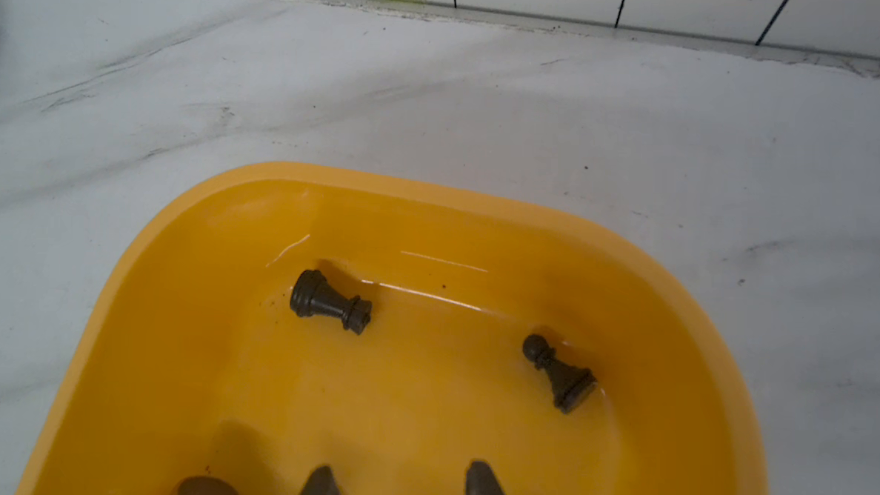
If you edit the photo so the black rook and the pawn trade places, would the pawn then be on the left or right of the black rook?
Answer: left
If a divider is placed between the black rook and the pawn, on which side of it in the image does the black rook end up, left or right?
Answer: left
